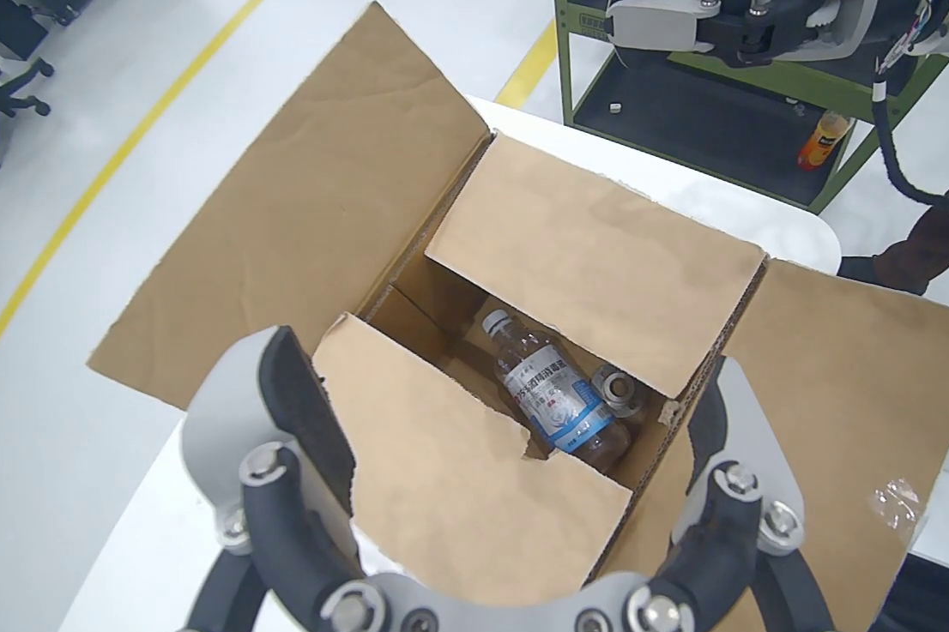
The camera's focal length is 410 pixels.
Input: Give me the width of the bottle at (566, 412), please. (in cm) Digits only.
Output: 6.3
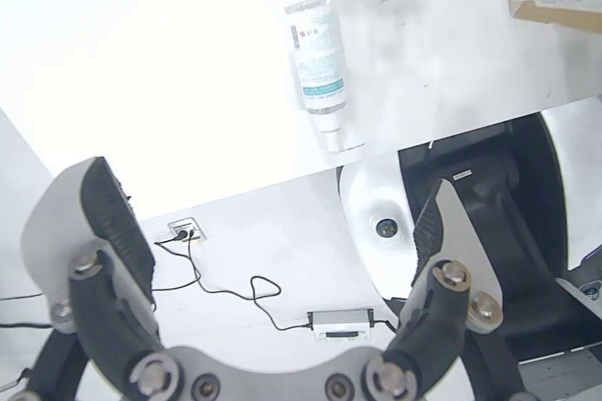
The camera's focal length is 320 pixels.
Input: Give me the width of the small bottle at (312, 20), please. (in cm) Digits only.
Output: 3.7
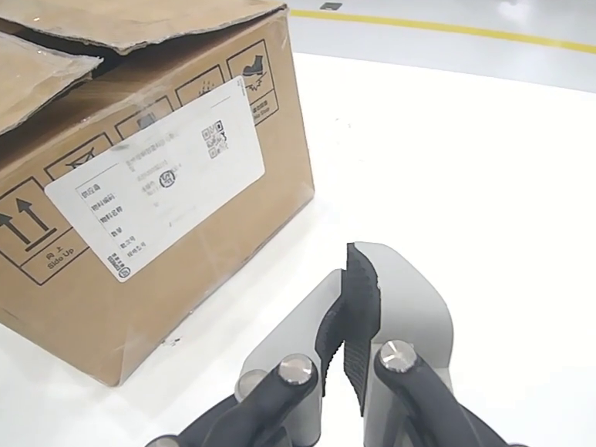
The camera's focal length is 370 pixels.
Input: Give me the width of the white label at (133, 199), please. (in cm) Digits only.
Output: 7.0
